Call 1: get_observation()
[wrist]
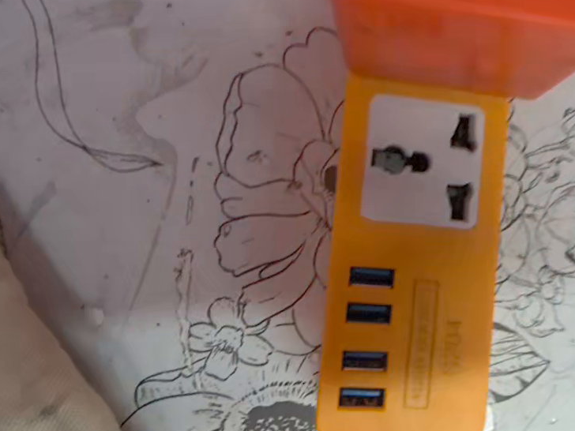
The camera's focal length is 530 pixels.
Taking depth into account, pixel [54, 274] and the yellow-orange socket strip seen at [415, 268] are 11.3 cm apart.
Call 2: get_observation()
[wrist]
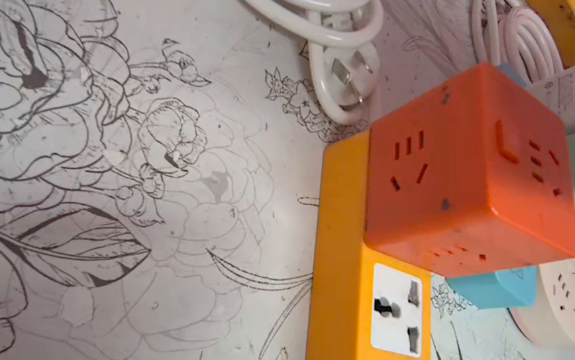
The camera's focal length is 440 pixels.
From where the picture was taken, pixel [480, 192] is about 15.3 cm away.
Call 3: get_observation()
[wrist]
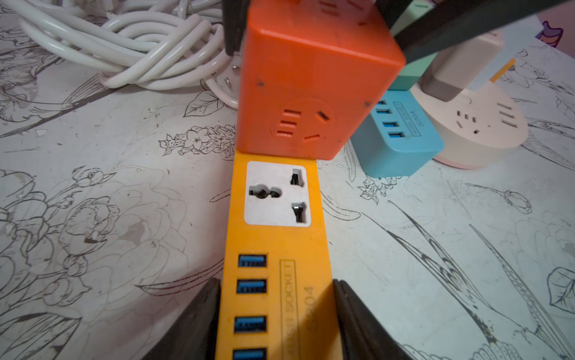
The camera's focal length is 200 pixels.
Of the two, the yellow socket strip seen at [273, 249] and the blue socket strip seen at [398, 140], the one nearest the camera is the yellow socket strip.
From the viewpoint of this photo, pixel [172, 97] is 16.6 cm away.
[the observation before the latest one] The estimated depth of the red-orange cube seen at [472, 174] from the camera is 15.7 cm.
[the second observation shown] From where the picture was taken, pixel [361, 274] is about 18.7 cm away.
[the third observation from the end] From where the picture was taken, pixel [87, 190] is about 18.8 cm away.
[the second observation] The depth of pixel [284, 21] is 21.1 cm.
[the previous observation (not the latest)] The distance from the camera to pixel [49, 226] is 14.5 cm.
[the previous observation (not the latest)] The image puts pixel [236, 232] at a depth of 18.8 cm.
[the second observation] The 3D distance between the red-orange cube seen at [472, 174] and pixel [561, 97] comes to 18.2 cm.
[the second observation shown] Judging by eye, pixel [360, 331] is 17.9 cm from the camera.
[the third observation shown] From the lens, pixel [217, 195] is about 13.1 cm away.
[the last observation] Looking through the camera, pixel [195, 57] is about 15.3 cm away.
